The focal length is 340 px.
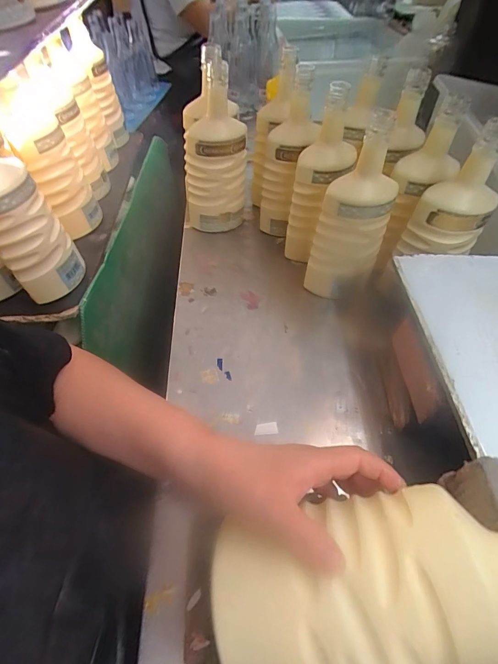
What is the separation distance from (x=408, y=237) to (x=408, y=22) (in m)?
0.69

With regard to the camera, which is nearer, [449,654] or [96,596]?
[449,654]

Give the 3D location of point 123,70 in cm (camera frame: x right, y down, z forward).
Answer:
(-35.5, -74.0, 96.3)

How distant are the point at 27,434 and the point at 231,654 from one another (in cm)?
20.5

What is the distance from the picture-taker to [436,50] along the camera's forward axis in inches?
27.36

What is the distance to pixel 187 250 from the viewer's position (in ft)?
1.99

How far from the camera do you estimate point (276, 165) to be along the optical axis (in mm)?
544

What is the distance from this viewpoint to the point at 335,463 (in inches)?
9.84

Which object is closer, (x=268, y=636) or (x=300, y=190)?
(x=268, y=636)

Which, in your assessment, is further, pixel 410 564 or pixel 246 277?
pixel 246 277

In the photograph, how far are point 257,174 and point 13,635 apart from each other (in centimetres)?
63.8

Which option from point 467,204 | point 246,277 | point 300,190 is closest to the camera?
point 467,204

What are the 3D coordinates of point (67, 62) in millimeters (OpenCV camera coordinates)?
(-298, -443, 559)

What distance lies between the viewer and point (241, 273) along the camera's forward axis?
585 mm

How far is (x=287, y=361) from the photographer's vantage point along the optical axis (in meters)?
0.49

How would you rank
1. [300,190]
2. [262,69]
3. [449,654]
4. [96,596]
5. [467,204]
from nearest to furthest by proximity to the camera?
[449,654], [96,596], [467,204], [300,190], [262,69]

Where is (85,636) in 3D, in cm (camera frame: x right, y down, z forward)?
(-11.0, 20.4, 22.9)

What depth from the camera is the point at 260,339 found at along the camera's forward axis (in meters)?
0.51

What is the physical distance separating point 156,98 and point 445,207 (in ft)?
3.24

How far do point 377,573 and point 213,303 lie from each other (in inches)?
16.16

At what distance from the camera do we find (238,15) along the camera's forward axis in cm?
66.5

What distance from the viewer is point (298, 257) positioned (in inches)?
23.57

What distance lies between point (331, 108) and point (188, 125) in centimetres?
23.2
